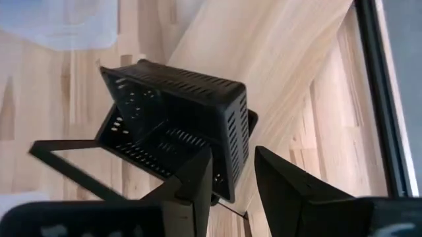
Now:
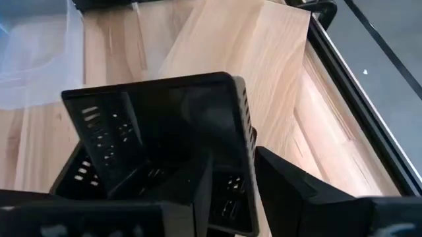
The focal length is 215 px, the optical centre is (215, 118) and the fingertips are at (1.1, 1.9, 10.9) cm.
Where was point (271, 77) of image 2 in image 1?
[295, 53]
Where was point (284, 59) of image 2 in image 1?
[315, 33]
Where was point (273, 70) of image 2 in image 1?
[300, 45]
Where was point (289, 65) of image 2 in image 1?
[318, 40]
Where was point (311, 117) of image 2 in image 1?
[326, 96]
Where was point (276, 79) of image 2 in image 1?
[300, 56]
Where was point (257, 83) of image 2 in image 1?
[278, 59]
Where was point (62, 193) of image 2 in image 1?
[104, 141]
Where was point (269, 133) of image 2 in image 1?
[276, 111]
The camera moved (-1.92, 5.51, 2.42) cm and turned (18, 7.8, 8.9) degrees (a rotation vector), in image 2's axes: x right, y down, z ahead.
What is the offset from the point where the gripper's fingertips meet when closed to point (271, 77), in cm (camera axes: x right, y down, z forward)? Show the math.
Match in image 1: (295, 53)
Lens distortion: small
With the camera's turn undone = (295, 53) rotated by (-18, -7.8, -8.9) degrees = (255, 115)
Disparity in y = 115 - 77 = 38 px
Pixels from centre = 115 - 118 = -3 px
Depth = (focal length × move down - pixels from centre × move ahead) / disparity = (215 × 5.51 - (-3) × 2.42) / 38 = (1184.65 - (-7.26)) / 38 = 1191.91 / 38 = 31.4 cm
Right of the camera = (x - centre x) × depth / focal length = (271 - 215) × 31.4 / 215 = 8.2 cm
Down from the camera = (y - centre y) × depth / focal length = (77 - 118) × 31.4 / 215 = -6.0 cm
Offset = (right, down, depth) - fingertips = (8.2, -6.0, 31.4) - (1.1, 1.9, 10.9) = (7.1, -7.9, 20.5) cm
Would the fingertips close on that exact spot? no
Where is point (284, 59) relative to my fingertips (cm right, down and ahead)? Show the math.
Match in image 1: (315, 33)
Lens distortion: small
With the camera's turn undone = (315, 33) rotated by (-18, -7.8, -8.9) degrees = (268, 96)
Disparity in y = 96 - 59 = 37 px
Pixels from centre = 96 - 118 = -22 px
Depth = (focal length × move down - pixels from centre × move ahead) / disparity = (215 × 5.51 - (-22) × 2.42) / 37 = (1184.65 - (-53.24)) / 37 = 1237.89 / 37 = 33.5 cm
Right of the camera = (x - centre x) × depth / focal length = (284 - 215) × 33.5 / 215 = 10.8 cm
Down from the camera = (y - centre y) × depth / focal length = (59 - 118) × 33.5 / 215 = -9.2 cm
Offset = (right, down, depth) - fingertips = (10.8, -9.2, 33.5) - (1.1, 1.9, 10.9) = (9.7, -11.1, 22.6) cm
Would the fingertips close on that exact spot? no
